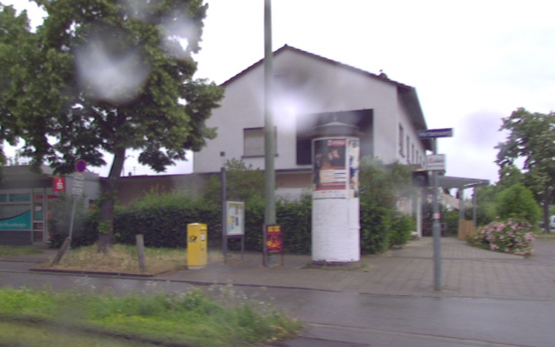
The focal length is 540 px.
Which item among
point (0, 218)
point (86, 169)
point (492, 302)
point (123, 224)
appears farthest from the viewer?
point (0, 218)

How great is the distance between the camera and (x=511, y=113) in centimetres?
5876

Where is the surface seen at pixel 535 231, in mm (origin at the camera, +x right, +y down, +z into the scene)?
(10781, 2408, 24297)

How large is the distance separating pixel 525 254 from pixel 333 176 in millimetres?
11642

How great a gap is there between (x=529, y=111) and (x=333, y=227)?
48359 mm

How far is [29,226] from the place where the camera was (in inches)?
1036

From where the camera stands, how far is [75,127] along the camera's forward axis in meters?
19.8

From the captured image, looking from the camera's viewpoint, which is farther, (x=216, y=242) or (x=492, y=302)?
(x=216, y=242)

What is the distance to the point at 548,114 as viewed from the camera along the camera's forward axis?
5925 cm

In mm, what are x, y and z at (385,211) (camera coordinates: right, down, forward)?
(3829, 1353, 20134)

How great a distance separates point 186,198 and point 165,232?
261 cm

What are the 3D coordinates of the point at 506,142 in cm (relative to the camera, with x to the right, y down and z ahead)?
(2251, -279, 5747)

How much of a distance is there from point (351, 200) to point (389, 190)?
4.98 meters

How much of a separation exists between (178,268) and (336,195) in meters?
5.02

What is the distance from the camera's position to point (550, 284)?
14135 millimetres

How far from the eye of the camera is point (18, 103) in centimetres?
1840

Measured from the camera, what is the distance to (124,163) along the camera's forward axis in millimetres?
18805

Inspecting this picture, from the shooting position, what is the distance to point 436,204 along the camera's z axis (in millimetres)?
33889

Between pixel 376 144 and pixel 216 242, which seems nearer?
pixel 216 242

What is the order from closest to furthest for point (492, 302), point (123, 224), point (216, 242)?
point (492, 302)
point (216, 242)
point (123, 224)

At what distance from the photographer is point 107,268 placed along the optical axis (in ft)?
51.6

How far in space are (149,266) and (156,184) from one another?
43.4 ft

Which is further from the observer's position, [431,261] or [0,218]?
[0,218]
